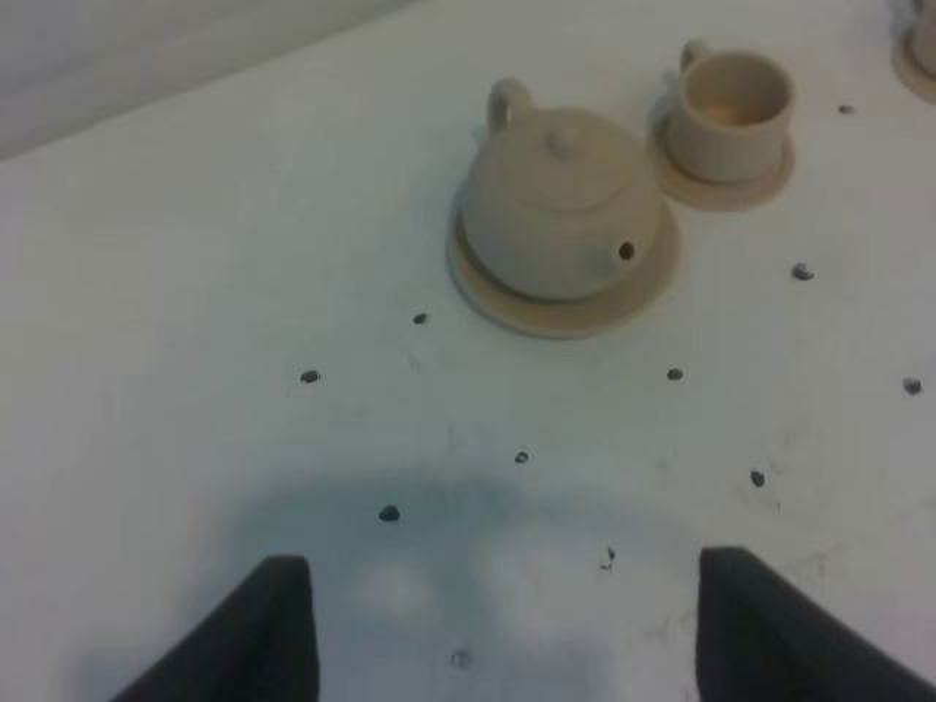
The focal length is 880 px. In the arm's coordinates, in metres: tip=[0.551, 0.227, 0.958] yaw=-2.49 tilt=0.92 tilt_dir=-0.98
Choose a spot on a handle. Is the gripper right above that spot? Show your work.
Handle: pixel (512, 101)
Spot straight below the gripper: below the image
Error right in the image ~ 0.028 m
Error up in the image ~ 0.261 m
Image right, in the arm's axes = (cos(yaw), sin(yaw)) = (cos(-2.49), sin(-2.49)) = (-0.795, -0.606)
Image up, in the arm's axes = (-sin(yaw), cos(yaw)) = (0.606, -0.795)
Move = error right * image right + error up * image up = 0.028 * (-0.795, -0.606) + 0.261 * (0.606, -0.795) = (0.136, -0.224) m
Target = tip + move = (0.551, 0.227) + (0.136, -0.224) = (0.687, 0.003) m
Length of the move = sqrt(0.136**2 + (-0.224)**2) = 0.262 m
Lined up (within 0.02 m)? 0.262 >= 0.02, so no
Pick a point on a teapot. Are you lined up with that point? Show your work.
Teapot: pixel (560, 196)
Spot straight below the gripper: below the image
Error right in the image ~ 0.045 m
Error up in the image ~ 0.197 m
Image right, in the arm's axes = (cos(yaw), sin(yaw)) = (cos(-2.49), sin(-2.49)) = (-0.795, -0.606)
Image up, in the arm's axes = (-sin(yaw), cos(yaw)) = (0.606, -0.795)
Move = error right * image right + error up * image up = 0.045 * (-0.795, -0.606) + 0.197 * (0.606, -0.795) = (0.084, -0.184) m
Target = tip + move = (0.551, 0.227) + (0.084, -0.184) = (0.635, 0.043) m
Length of the move = sqrt(0.084**2 + (-0.184)**2) = 0.202 m
Lined up (within 0.02 m)? 0.202 >= 0.02, so no
